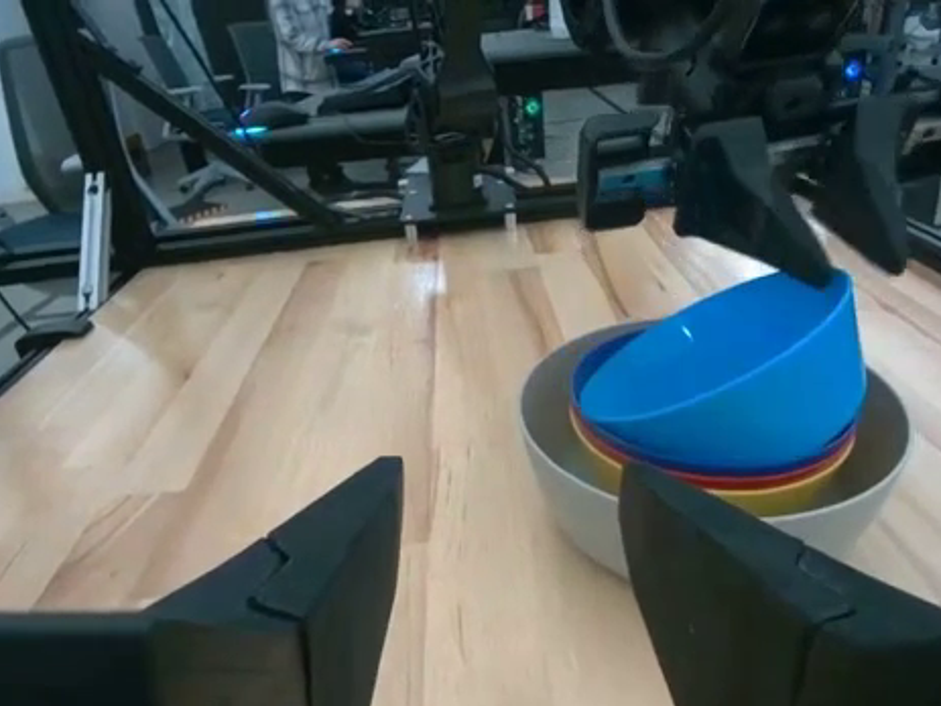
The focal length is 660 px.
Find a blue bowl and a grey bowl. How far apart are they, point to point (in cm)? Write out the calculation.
Blue bowl: pixel (732, 389), depth ≈ 22.5 cm
Grey bowl: pixel (830, 525), depth ≈ 22.7 cm
Offset in the image plane ≈ 5.9 cm
Depth offset = 22.7 - 22.5 = 0.2 cm
Straight-line distance = √(offset in the image plane² + depth offset²) = √(5.9² + 0.2²) = 5.9 cm
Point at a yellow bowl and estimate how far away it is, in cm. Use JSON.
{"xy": [785, 499], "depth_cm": 23.6}
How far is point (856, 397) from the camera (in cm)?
24.6
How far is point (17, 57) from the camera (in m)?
2.262
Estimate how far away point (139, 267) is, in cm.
74.5
